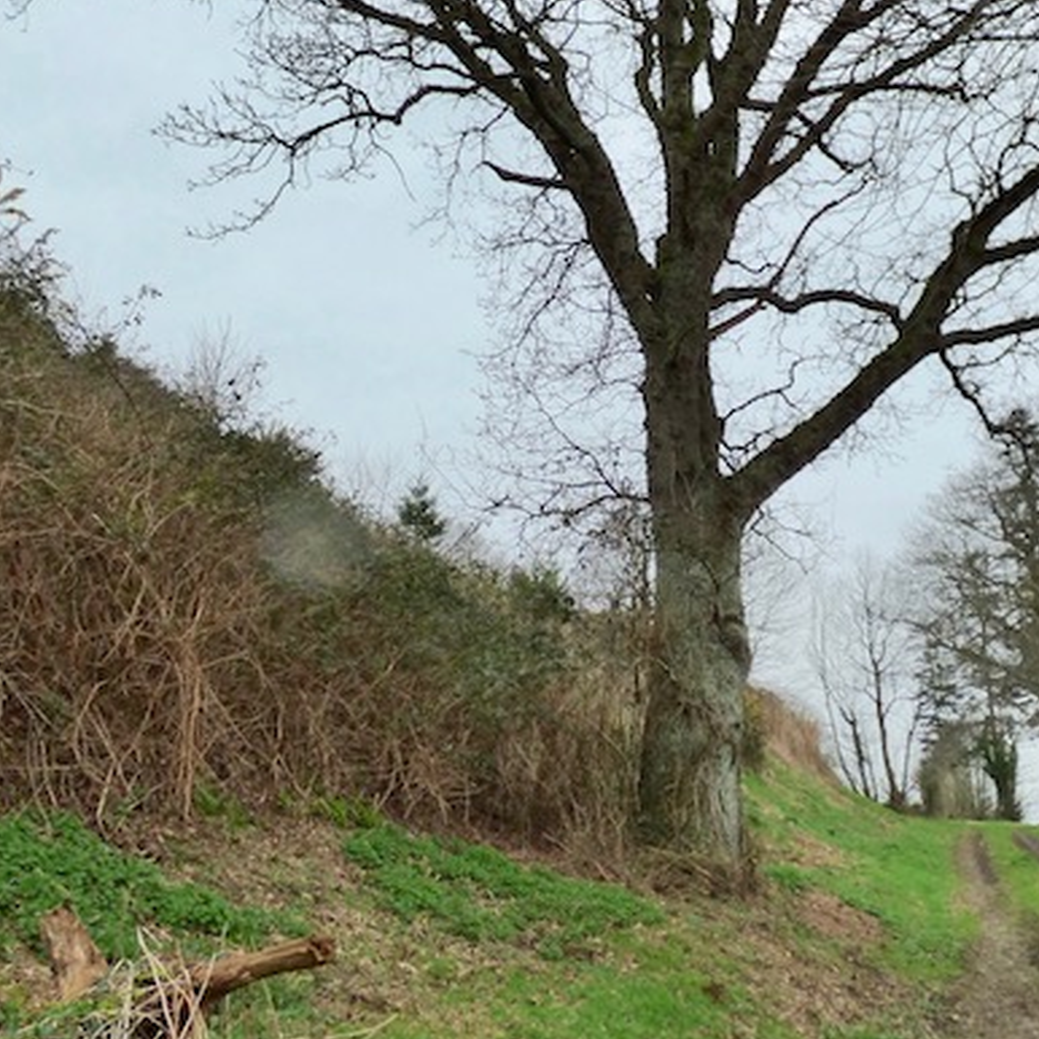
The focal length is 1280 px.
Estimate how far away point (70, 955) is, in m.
4.87
